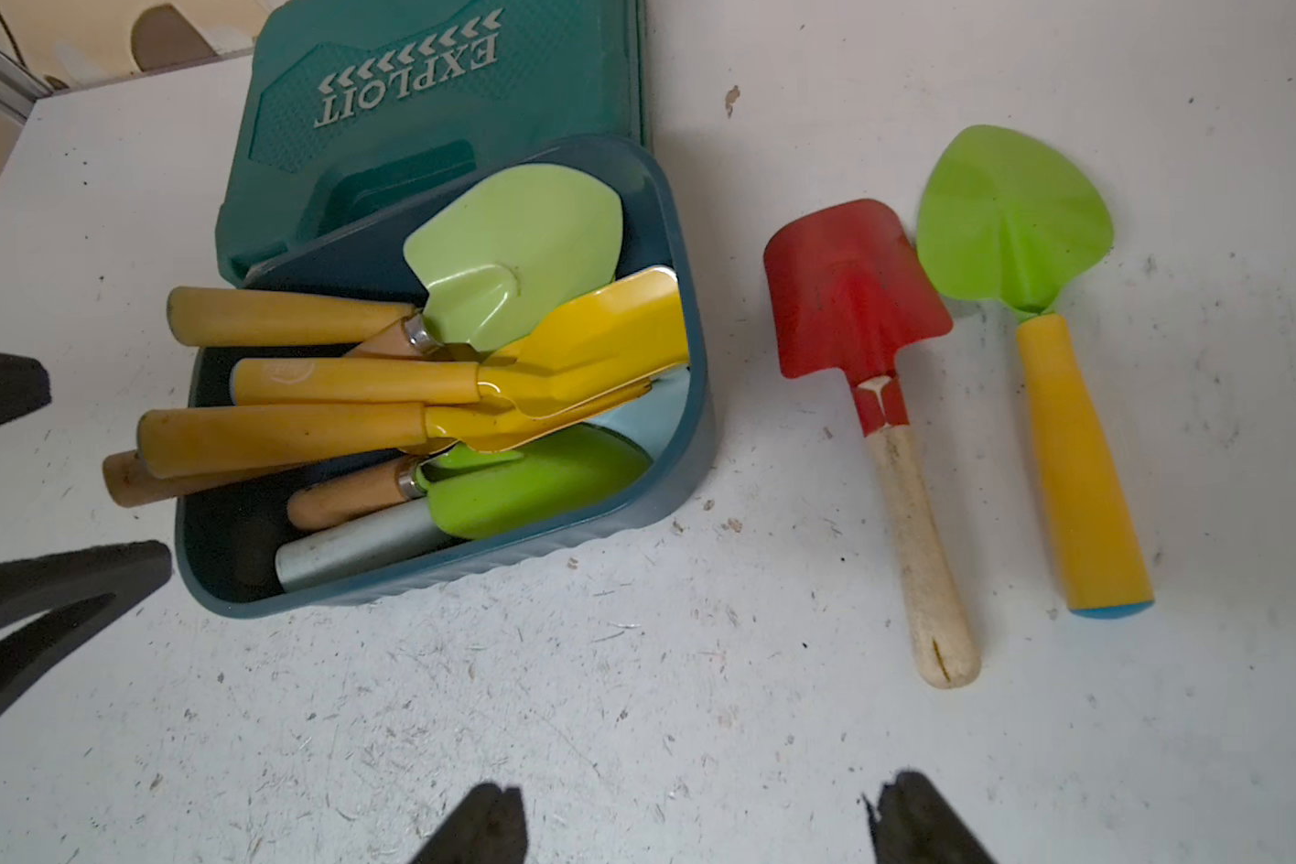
Making a two-panel strip of the yellow handle at (1101, 562) and the red shovel at (850, 291) arranged as they are in the photo, which panel goes on the right, the red shovel at (850, 291) or the yellow handle at (1101, 562)?
the yellow handle
From the camera's view, is it untrue that the yellow shovel at (612, 337) is not to the right of the red shovel at (850, 291)?
no
Reading the picture downward from its upper edge, which comes last, the yellow handle at (1101, 562) or the yellow shovel at (612, 337)?
the yellow handle
Which direction of camera yaw, left or right, would take the brown wooden handle at (948, 657) farther from the middle of the image?
left
With y measured upward from the image's bottom edge, which of the red shovel at (850, 291) or the brown wooden handle at (948, 657) comes first when sorting by y descending?
the red shovel
If a strip of tape covers one side edge of the picture far enough to hide the yellow handle at (1101, 562) but not the yellow shovel at (612, 337), which edge is it on: right or left?
right
